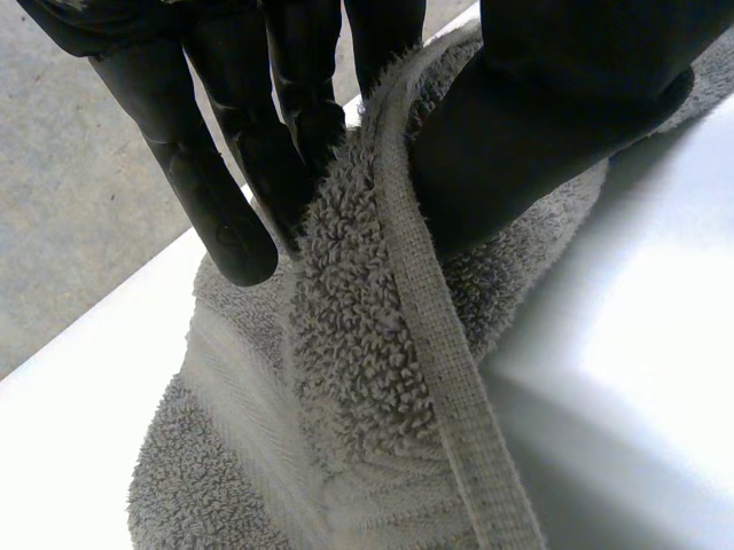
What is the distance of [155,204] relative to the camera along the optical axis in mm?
664

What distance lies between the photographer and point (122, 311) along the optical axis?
1.837ft

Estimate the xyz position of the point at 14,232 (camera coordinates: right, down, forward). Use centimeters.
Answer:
(-46.6, -6.2, 58.8)

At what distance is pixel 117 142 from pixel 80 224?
0.125m

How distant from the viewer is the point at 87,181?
2.020 ft

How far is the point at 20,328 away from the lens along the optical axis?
613mm

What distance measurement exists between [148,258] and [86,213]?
0.330ft

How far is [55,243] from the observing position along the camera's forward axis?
61.2 centimetres

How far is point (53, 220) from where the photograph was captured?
60.6cm

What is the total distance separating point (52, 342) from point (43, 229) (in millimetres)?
156

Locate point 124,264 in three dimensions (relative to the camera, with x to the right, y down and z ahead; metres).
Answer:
(-0.360, -0.022, 0.661)

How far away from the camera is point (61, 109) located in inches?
23.01

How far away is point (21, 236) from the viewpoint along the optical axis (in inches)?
23.31

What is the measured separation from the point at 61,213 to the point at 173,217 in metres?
0.143

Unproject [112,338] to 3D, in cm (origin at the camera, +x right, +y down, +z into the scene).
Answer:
(-28.6, 6.7, 50.2)

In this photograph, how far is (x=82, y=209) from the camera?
24.39 inches
